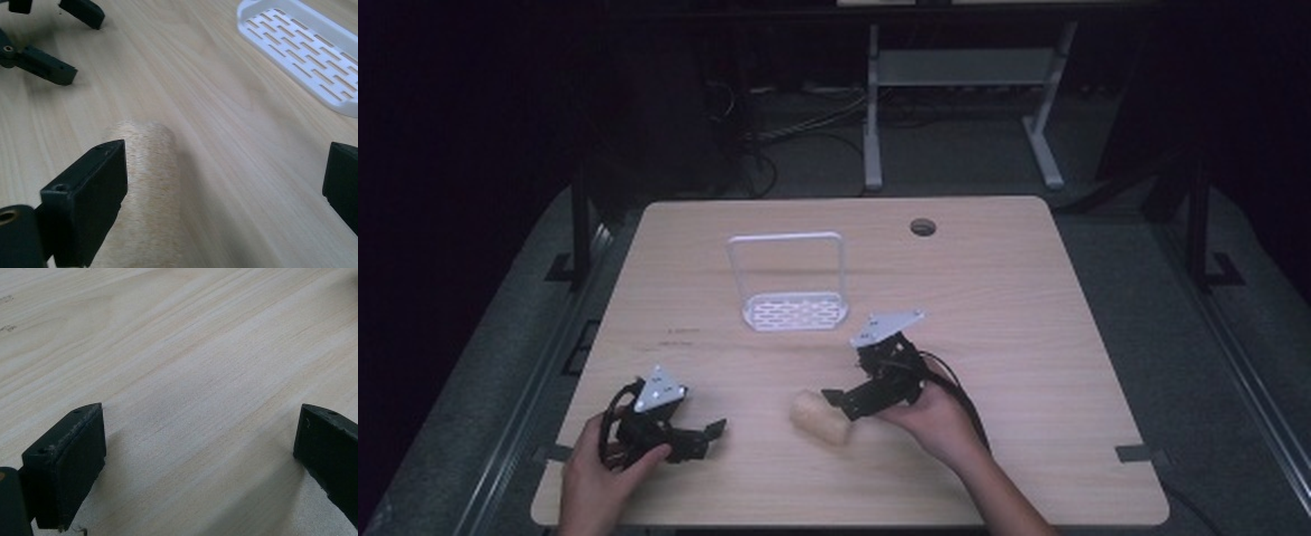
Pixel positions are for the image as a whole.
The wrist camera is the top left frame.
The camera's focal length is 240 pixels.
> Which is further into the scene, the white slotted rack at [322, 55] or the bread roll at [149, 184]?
The more distant is the white slotted rack.
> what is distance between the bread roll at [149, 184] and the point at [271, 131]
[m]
Close to 0.106m.
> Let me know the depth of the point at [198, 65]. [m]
It's roughly 0.227m from the lens.
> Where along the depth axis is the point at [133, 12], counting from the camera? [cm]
About 28.6cm from the camera.
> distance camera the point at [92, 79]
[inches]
It's about 9.3in away.
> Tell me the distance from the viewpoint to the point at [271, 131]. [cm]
About 18.1cm from the camera.
